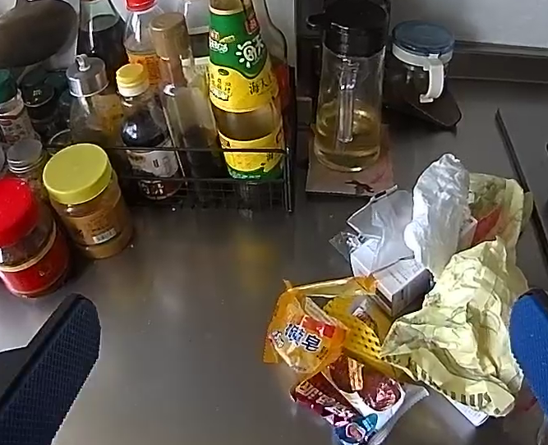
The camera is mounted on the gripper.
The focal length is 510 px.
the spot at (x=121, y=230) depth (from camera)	51.9 cm.
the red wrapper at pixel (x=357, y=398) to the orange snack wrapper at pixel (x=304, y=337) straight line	7.6 cm.
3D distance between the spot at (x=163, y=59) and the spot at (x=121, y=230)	18.8 cm.
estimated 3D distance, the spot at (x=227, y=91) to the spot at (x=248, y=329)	22.2 cm.
